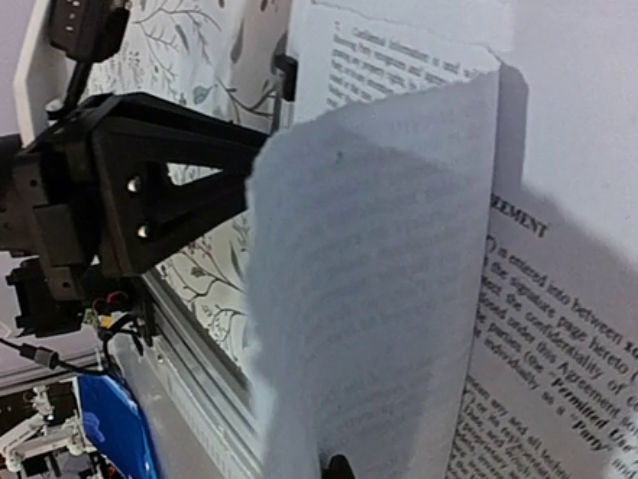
what depth is point (227,229) at
(Unit: cm) A rough figure will do.
=> From the lens, point (227,229) is about 30 cm away.
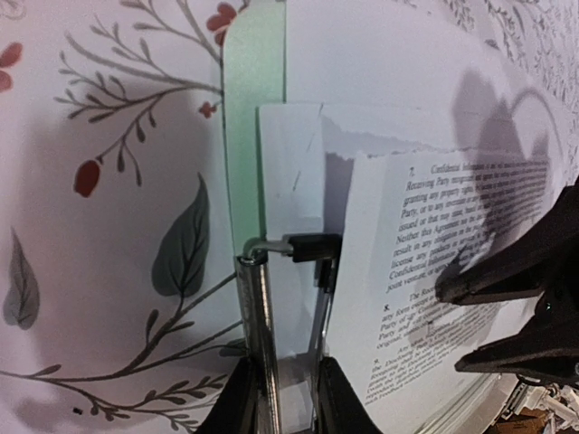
what depth is point (450,98) at
(Unit: cm) A rough figure will do.
=> From the lens, point (450,98) is about 10 cm away.
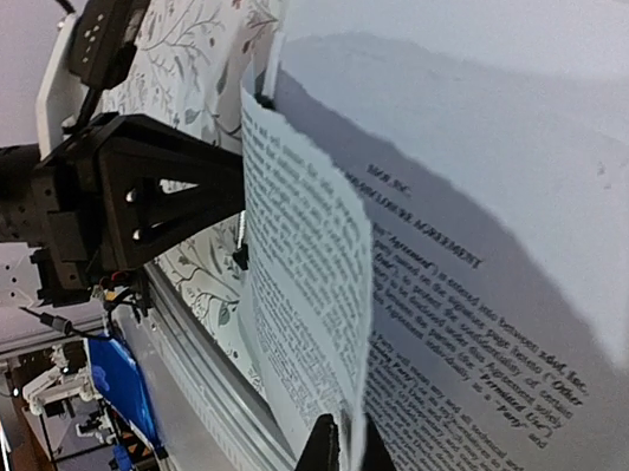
what depth is point (130,351) at
(Unit: cm) A rough figure will do.
=> From the lens, point (130,351) is about 75 cm away.
